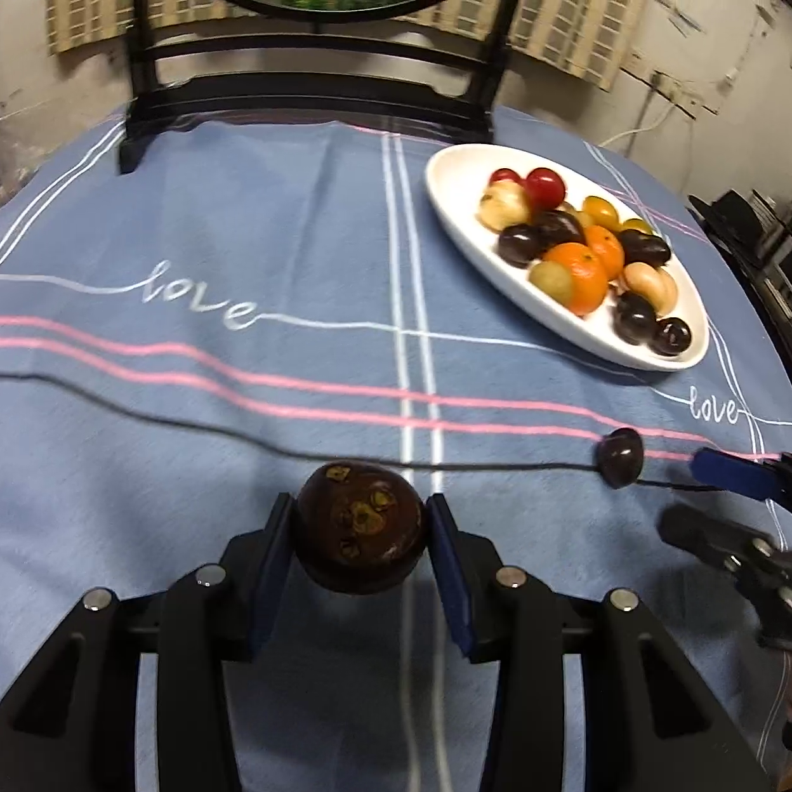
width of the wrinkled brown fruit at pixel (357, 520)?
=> 1.5in
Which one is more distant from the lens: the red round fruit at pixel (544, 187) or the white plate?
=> the white plate
